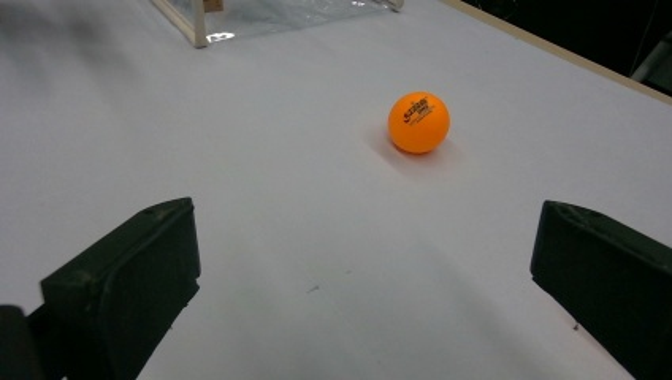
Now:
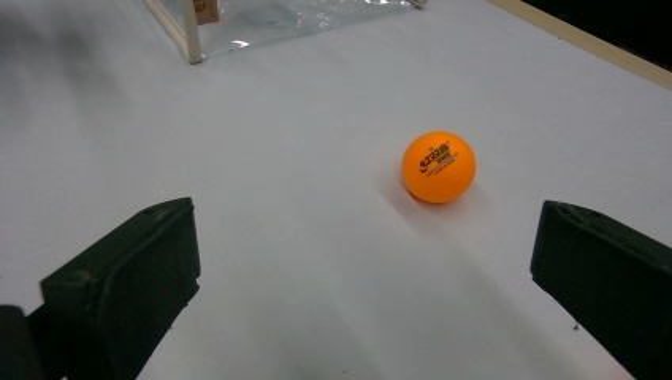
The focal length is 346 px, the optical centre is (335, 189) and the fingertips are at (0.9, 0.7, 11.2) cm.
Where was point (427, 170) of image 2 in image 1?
[410, 120]
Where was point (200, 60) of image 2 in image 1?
[206, 45]
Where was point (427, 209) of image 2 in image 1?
[409, 158]
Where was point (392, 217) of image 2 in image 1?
[380, 164]
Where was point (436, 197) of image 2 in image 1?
[417, 146]
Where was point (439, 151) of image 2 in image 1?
[419, 104]
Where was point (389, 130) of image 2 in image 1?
[374, 101]
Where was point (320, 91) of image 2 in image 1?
[313, 71]
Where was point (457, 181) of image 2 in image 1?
[434, 130]
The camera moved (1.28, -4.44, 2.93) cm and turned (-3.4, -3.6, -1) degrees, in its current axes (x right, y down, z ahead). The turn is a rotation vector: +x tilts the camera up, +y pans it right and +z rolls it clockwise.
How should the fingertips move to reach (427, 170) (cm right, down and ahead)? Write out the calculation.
In image 1: (410, 120)
Lens distortion: small
With the camera's turn undone = (410, 120) rotated by (3.4, 3.6, 1) degrees = (436, 99)
Parallax in y = 99 - 170 = -71 px
Pixels from centre = 99 - 189 = -90 px
Depth = (focal length · move down - pixels from centre · move ahead) / parallax = (346 · (-4.44) - (-90) · 2.93) / (-71) = (-1536.24 - (-263.7)) / (-71) = -1272.54 / (-71) = 17.9 cm
Right of the camera = (x - centre x) · depth / focal length = (427 - 335) · 17.9 / 346 = 4.8 cm
Down from the camera = (y - centre y) · depth / focal length = (170 - 189) · 17.9 / 346 = -1.0 cm
From the fingertips = (right, down, depth) - fingertips = (4.8, -1.0, 17.9) - (0.9, 0.7, 11.2) = (3.9, -1.7, 6.7) cm
Would the fingertips close on that exact spot? no
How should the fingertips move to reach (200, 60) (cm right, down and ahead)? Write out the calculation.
In image 1: (206, 45)
Lens distortion: small
With the camera's turn undone = (206, 45) rotated by (3.4, 3.6, 1) degrees = (230, 22)
Parallax in y = 22 - 60 = -38 px
Pixels from centre = 22 - 189 = -167 px
Depth = (focal length · move down - pixels from centre · move ahead) / parallax = (346 · (-4.44) - (-167) · 2.93) / (-38) = (-1536.24 - (-489.31)) / (-38) = -1046.93 / (-38) = 27.6 cm
Right of the camera = (x - centre x) · depth / focal length = (200 - 335) · 27.6 / 346 = -10.8 cm
Down from the camera = (y - centre y) · depth / focal length = (60 - 189) · 27.6 / 346 = -10.3 cm
From the fingertips = (right, down, depth) - fingertips = (-10.8, -10.3, 27.6) - (0.9, 0.7, 11.2) = (-11.7, -11.0, 16.4) cm
Would the fingertips close on that exact spot? no
